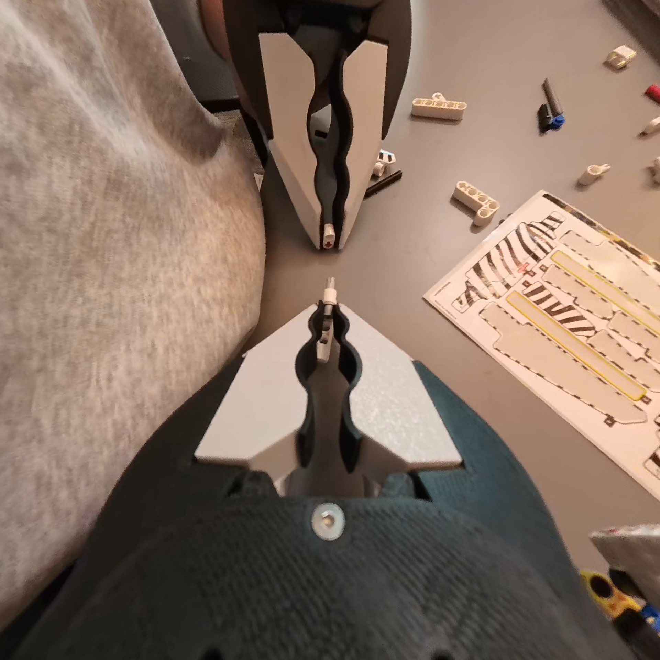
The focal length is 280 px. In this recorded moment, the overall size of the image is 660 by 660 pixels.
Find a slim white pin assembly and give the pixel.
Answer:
(327,321)

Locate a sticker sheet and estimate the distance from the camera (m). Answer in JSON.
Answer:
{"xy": [557, 321], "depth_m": 0.150}

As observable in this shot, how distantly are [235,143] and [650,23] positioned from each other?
13.13 inches

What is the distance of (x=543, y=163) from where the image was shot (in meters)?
0.188

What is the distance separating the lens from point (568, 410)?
13.6 centimetres

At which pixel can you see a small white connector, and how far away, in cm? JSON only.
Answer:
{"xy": [595, 174], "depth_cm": 17.1}

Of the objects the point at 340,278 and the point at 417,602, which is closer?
the point at 417,602

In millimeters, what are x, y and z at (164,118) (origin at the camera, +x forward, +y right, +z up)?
(146, -87, 111)

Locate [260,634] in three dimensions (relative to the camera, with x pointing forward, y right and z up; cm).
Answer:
(3.8, -1.0, -4.2)

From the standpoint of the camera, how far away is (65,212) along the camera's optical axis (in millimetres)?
94

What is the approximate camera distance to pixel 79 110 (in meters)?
0.101

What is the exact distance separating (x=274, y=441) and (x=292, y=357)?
0.032 m

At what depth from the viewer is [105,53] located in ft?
0.395

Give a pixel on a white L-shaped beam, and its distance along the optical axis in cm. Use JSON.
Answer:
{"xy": [476, 202], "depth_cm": 17.7}

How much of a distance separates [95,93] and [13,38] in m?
0.029

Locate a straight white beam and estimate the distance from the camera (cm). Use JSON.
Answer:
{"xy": [438, 107], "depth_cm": 20.8}

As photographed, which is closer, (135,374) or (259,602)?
(259,602)

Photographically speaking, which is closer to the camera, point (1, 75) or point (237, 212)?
point (1, 75)

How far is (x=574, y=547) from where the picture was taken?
11.9cm

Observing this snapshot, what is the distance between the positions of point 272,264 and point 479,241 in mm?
135

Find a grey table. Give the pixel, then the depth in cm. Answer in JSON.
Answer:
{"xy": [410, 250], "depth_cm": 17.9}

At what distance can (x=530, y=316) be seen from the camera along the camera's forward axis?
0.502 ft

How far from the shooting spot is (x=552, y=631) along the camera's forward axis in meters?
0.039
